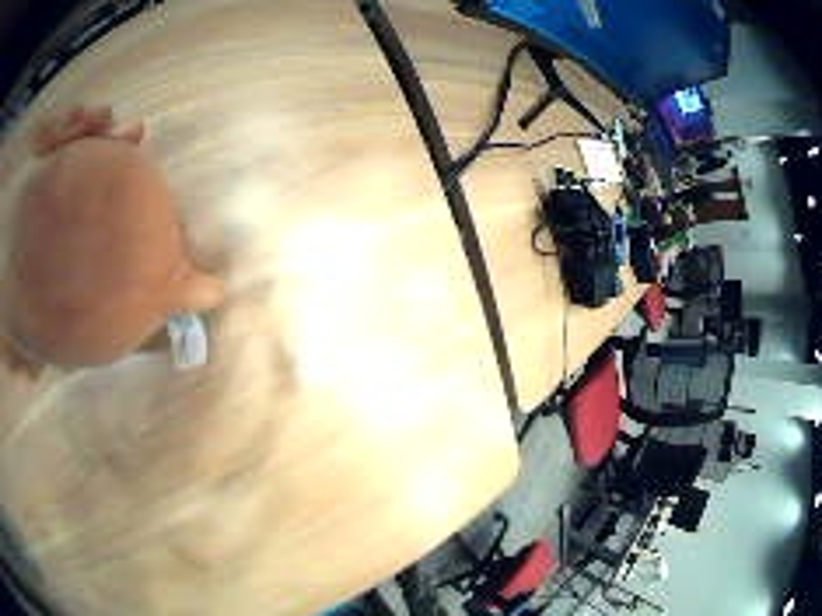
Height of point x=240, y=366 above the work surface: 0.0 cm.
